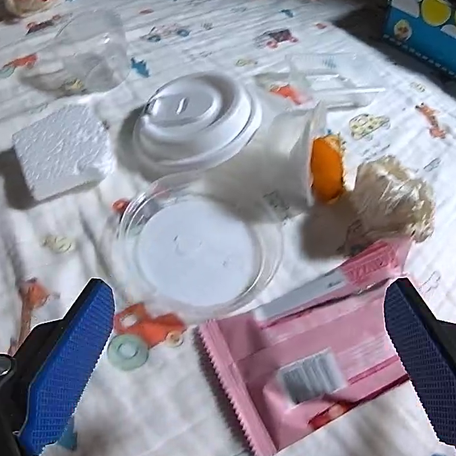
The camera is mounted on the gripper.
At what distance from the camera does the tissue box located at (435, 21) appear? Answer: 394 millimeters
At what distance from the camera does the white cup lid appear? Answer: 270 millimeters
At what distance from the camera does the pink wrapper appear? Answer: 182 millimeters
